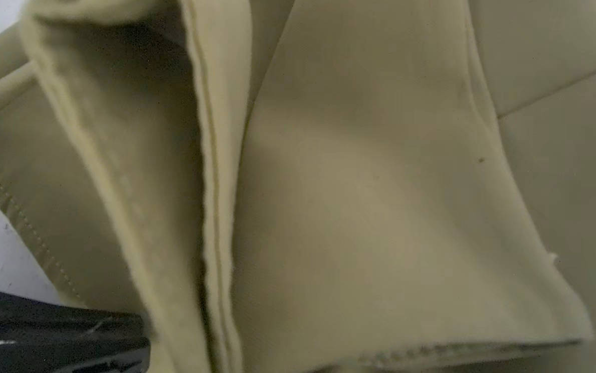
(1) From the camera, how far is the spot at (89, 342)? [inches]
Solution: 4.4 in
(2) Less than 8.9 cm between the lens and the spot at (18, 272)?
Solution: Nope
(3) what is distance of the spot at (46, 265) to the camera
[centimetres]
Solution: 13.3 cm
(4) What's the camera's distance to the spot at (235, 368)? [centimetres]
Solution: 7.7 cm
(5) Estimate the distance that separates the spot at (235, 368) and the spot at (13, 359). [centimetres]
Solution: 7.3 cm
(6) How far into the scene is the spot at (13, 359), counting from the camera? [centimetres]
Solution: 9.1 cm
